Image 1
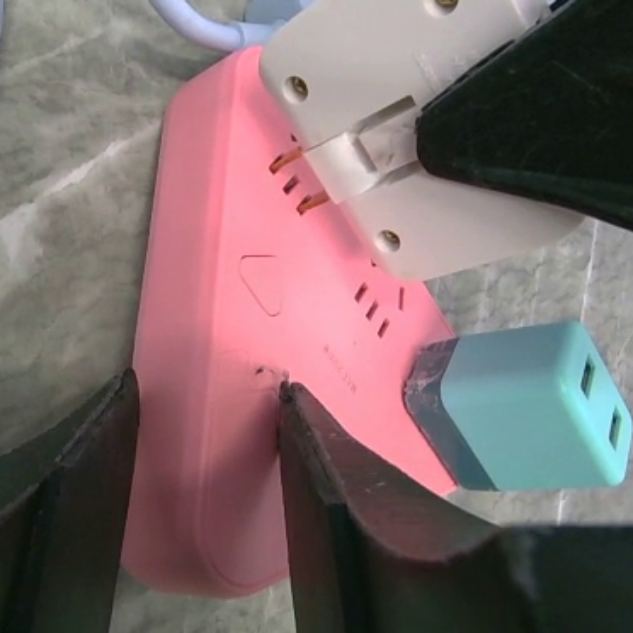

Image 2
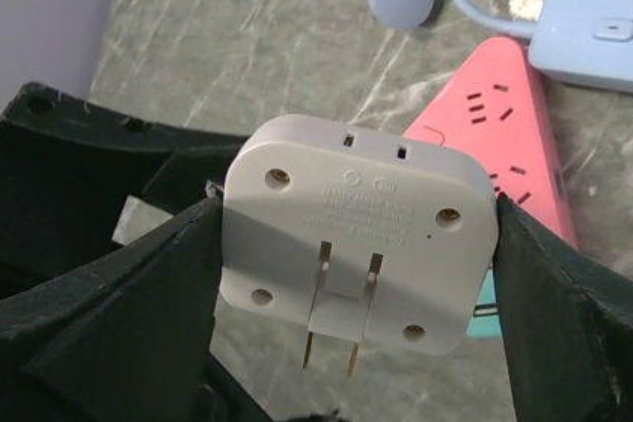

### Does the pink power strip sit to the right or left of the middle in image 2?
right

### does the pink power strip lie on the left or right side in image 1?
left

